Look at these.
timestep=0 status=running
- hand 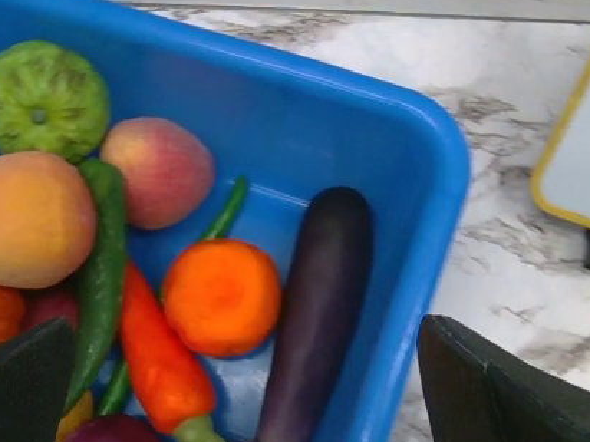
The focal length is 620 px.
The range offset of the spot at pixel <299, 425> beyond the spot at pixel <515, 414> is 25.8 cm.
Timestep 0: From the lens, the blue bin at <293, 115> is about 35.0 cm away.
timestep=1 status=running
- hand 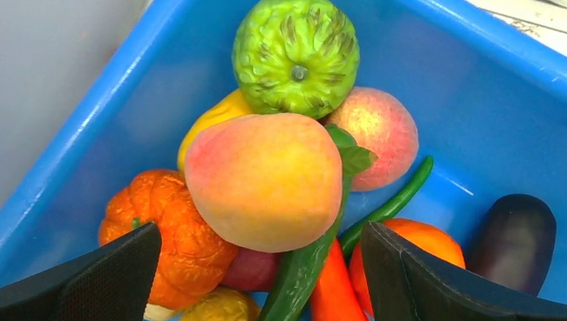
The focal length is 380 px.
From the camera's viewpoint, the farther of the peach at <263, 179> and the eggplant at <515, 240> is the eggplant.
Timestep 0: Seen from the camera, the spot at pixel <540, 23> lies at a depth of 47.1 cm.
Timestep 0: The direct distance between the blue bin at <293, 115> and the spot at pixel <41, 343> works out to 24.7 cm.
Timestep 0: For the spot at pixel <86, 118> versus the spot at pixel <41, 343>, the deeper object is the spot at pixel <86, 118>.
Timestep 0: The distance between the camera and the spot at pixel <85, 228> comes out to 31.8 cm.
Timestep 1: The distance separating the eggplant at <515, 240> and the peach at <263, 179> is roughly 18.4 cm.
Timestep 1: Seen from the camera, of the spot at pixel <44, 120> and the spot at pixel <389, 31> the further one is the spot at pixel <44, 120>.
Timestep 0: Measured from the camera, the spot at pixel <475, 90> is 45.7 cm away.
